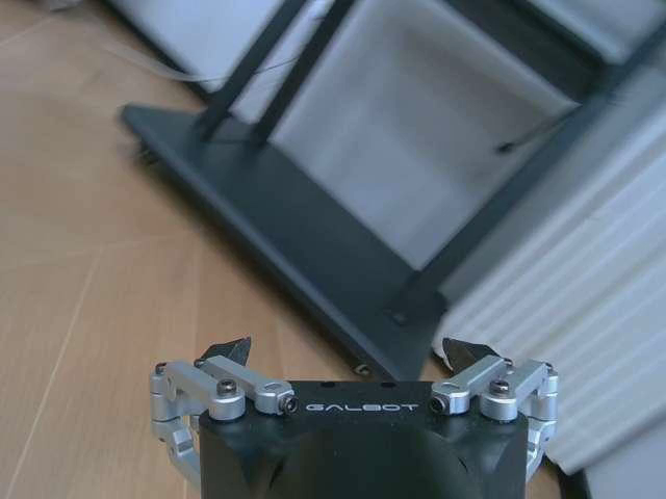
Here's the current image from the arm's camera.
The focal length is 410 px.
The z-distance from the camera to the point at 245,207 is 0.683m.
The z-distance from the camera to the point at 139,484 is 0.357m.
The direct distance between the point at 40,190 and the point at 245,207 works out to 0.283m.
